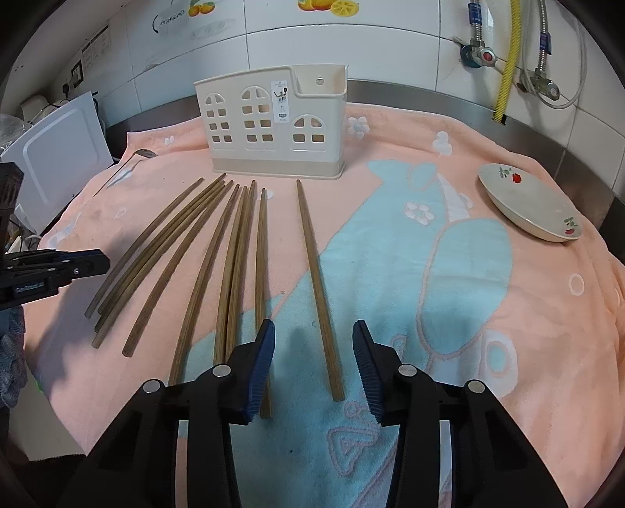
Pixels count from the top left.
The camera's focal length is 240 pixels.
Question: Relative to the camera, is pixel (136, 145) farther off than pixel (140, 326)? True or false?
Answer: true

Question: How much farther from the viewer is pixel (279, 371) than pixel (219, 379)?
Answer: roughly 6.5 cm

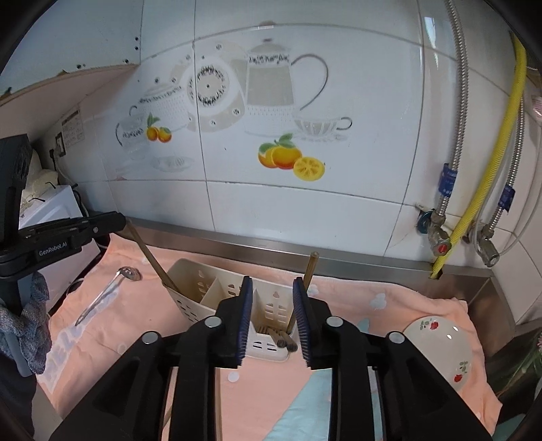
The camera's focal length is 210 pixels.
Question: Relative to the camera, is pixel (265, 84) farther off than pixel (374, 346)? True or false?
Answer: true

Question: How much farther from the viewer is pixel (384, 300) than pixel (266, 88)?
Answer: roughly 11.8 cm

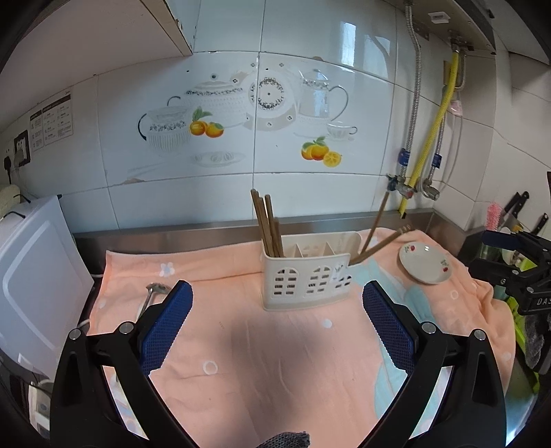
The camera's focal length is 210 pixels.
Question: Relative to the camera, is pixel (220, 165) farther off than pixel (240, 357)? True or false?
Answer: true

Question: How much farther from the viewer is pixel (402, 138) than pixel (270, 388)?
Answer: roughly 20.5 cm

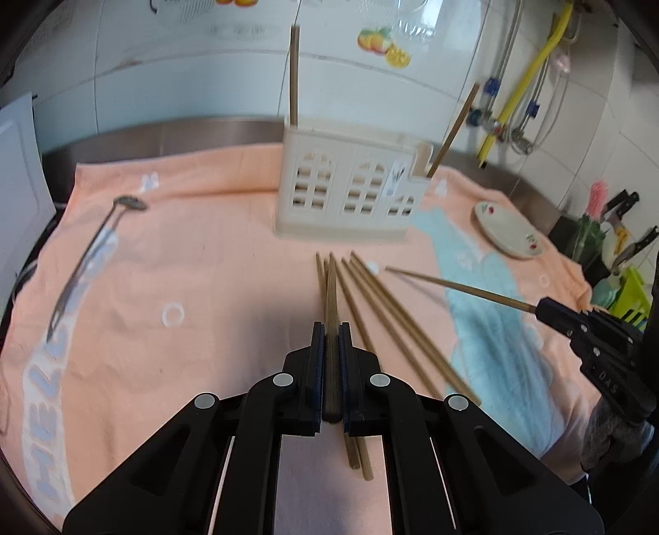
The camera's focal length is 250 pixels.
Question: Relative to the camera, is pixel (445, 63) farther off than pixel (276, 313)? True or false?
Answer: true

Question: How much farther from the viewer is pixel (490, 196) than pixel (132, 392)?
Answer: roughly 36.2 cm

